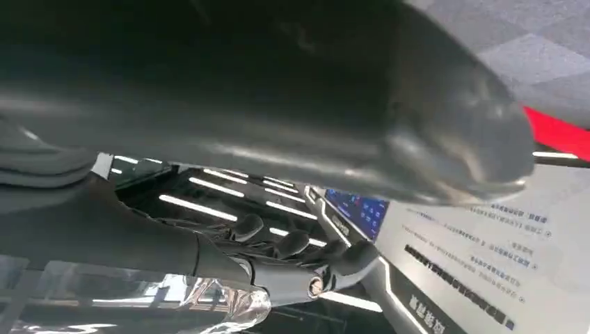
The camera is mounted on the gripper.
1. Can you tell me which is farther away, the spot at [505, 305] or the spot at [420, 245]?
spot at [420, 245]
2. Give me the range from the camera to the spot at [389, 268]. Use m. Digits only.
4.0
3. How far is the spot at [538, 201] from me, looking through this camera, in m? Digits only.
2.6
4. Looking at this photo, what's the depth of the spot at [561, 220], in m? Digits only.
2.4
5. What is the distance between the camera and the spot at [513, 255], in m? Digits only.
2.6
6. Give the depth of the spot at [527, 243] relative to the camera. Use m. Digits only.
2.5
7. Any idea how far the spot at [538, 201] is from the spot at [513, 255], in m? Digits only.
0.5
